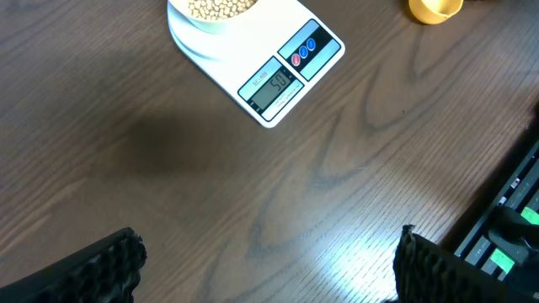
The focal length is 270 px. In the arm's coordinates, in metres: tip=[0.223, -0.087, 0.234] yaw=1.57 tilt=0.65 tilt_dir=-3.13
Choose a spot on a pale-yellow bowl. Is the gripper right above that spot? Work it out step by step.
Pale-yellow bowl: pixel (433, 12)
Where the gripper would land: (271, 217)
Offset right in the image: about 0.208 m
Offset up in the image: about 0.263 m
Image right, in the arm's axes = (cos(yaw), sin(yaw)) = (cos(1.57), sin(1.57)) = (0.001, 1.000)
Image up, in the arm's axes = (-sin(yaw), cos(yaw)) = (-1.000, 0.001)
Move = offset right * image right + offset up * image up = 0.208 * (0.001, 1.000) + 0.263 * (-1.000, 0.001) = (-0.263, 0.208) m
Target = tip + move = (0.223, -0.087) + (-0.263, 0.208) = (-0.040, 0.121) m
Length of the move = sqrt((-0.263)^2 + 0.208^2) = 0.335 m
Lined up (within 0.02 m)? 0.335 >= 0.02, so no
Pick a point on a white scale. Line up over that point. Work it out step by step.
White scale: pixel (266, 67)
Where the gripper would land: (271, 217)
Offset right in the image: about -0.008 m
Offset up in the image: about 0.184 m
Image right, in the arm's axes = (cos(yaw), sin(yaw)) = (cos(1.57), sin(1.57)) = (0.001, 1.000)
Image up, in the arm's axes = (-sin(yaw), cos(yaw)) = (-1.000, 0.001)
Move = offset right * image right + offset up * image up = -0.008 * (0.001, 1.000) + 0.184 * (-1.000, 0.001) = (-0.184, -0.008) m
Target = tip + move = (0.223, -0.087) + (-0.184, -0.008) = (0.039, -0.095) m
Length of the move = sqrt((-0.184)^2 + (-0.008)^2) = 0.184 m
Lined up to begin with (within 0.02 m)? 0.184 >= 0.02, so no
